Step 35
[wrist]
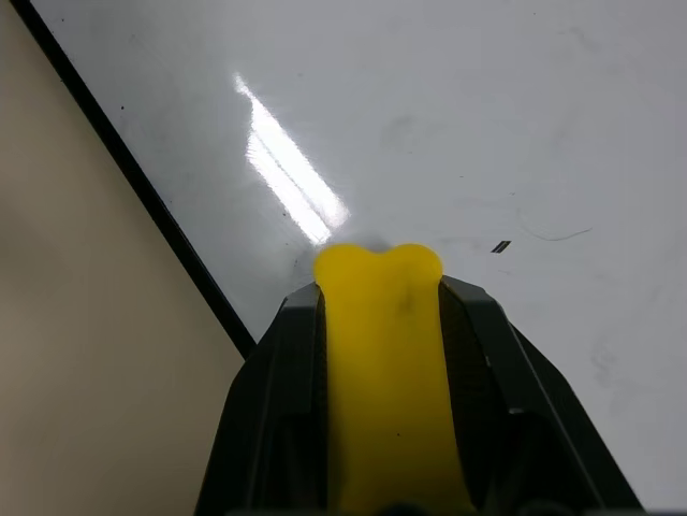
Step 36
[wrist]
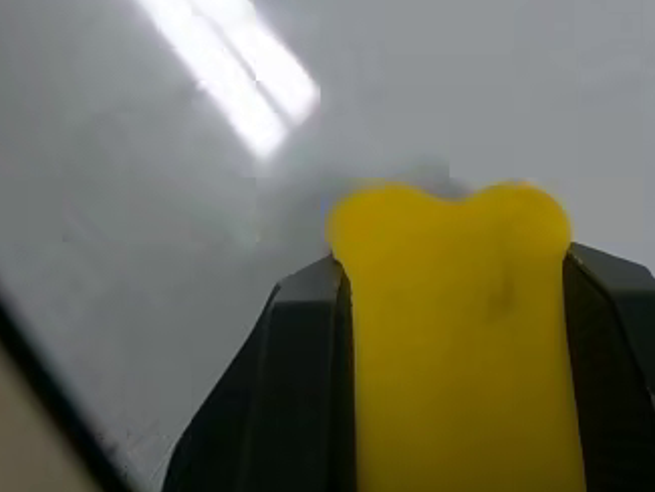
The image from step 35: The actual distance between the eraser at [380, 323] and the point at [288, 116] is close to 3 in.
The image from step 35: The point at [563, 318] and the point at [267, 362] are 4 in apart.
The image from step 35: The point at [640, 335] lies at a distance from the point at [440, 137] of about 3 in.
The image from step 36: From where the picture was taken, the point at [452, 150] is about 5 in away.
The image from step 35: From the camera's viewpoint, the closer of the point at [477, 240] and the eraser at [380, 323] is the eraser at [380, 323].
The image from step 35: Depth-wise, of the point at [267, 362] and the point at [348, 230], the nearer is the point at [267, 362].
